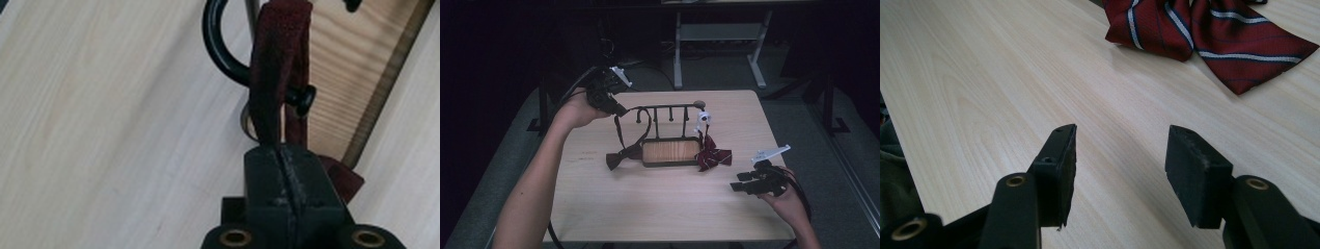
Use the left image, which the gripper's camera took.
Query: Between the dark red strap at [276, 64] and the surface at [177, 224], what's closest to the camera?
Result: dark red strap at [276, 64]
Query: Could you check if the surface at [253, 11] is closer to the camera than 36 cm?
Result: Yes
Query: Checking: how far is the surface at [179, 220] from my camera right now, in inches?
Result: 13.1
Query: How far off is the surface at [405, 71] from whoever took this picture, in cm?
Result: 32.2
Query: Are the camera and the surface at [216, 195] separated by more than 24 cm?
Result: Yes
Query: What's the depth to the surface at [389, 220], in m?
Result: 0.300
